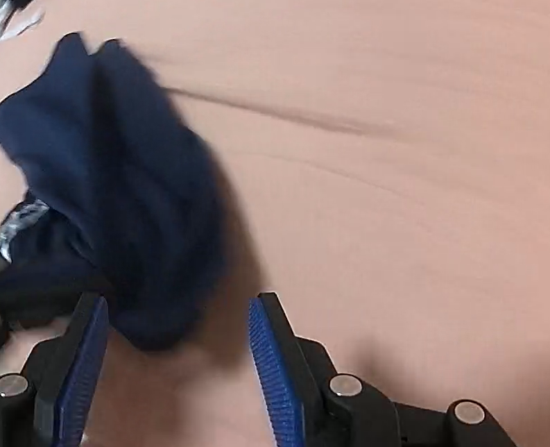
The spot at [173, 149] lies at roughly 0.225 m from the camera.
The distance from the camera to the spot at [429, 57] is 0.220 m.
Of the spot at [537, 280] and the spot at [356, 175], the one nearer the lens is the spot at [537, 280].
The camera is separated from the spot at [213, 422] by 0.215 m.
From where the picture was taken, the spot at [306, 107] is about 0.241 m away.
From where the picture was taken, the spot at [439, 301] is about 0.192 m away.
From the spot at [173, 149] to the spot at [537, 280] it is 0.201 m.
